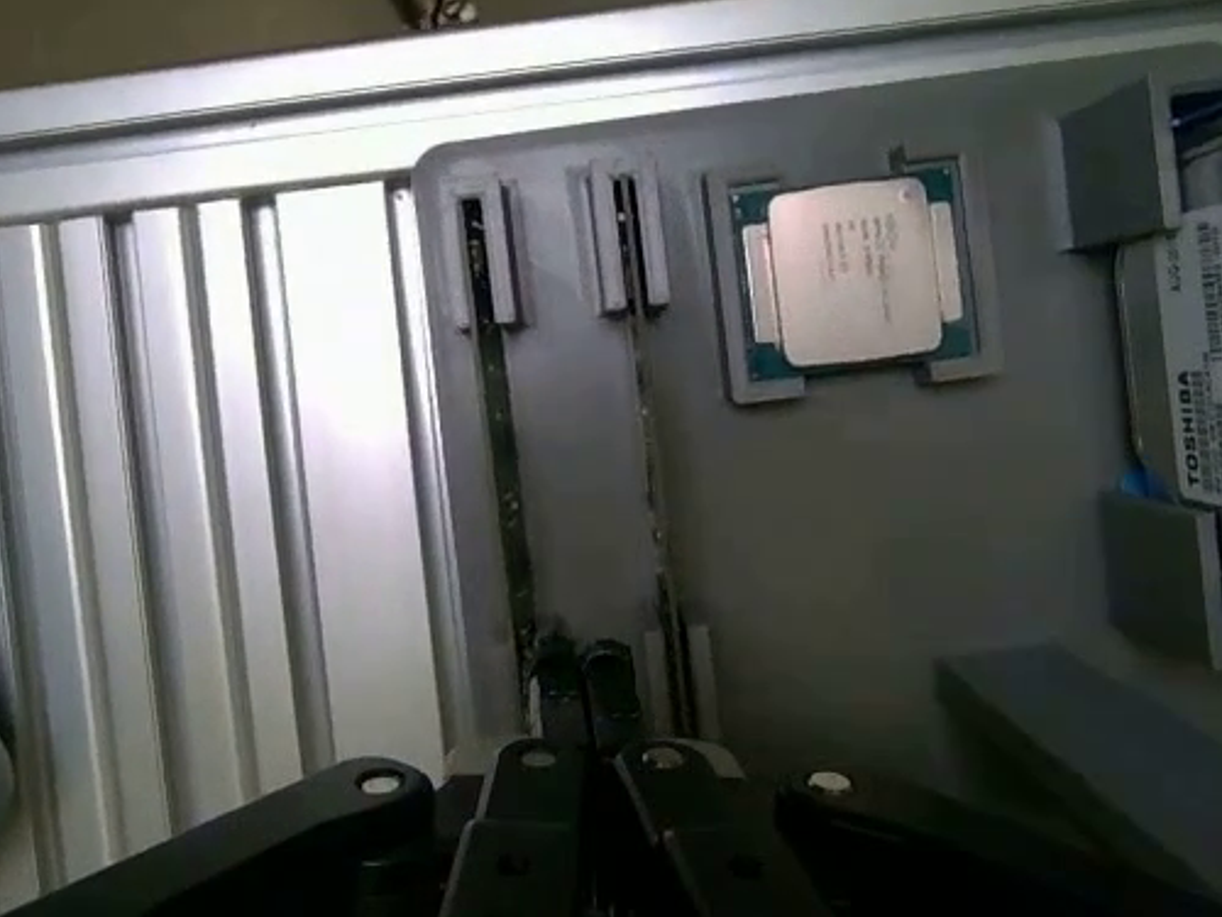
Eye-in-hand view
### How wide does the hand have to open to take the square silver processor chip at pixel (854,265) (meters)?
0.039 meters, roughly.

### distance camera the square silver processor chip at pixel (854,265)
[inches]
I'd estimate 8.9 inches.

